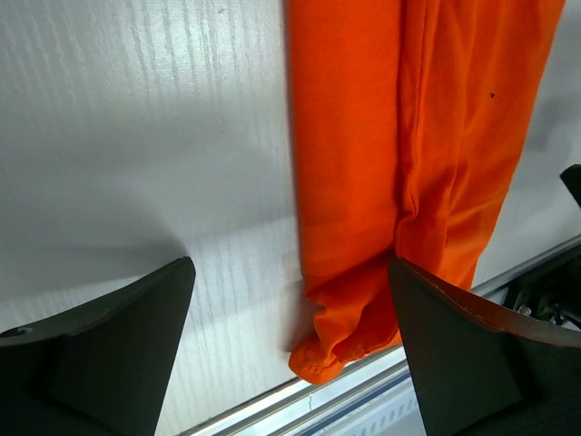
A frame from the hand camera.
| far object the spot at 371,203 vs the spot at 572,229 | The spot at 572,229. |
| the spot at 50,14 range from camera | 10 centimeters. |
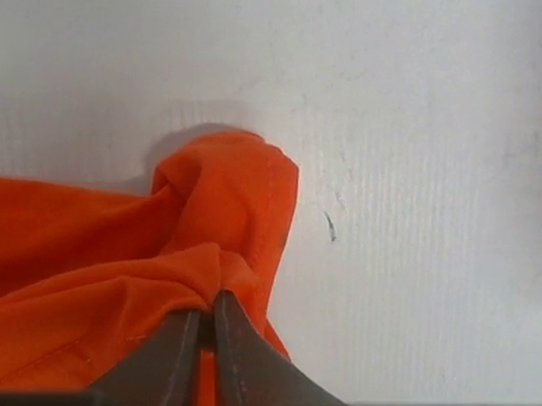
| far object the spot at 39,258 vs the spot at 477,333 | The spot at 477,333. |
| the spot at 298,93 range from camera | 22 centimeters. |
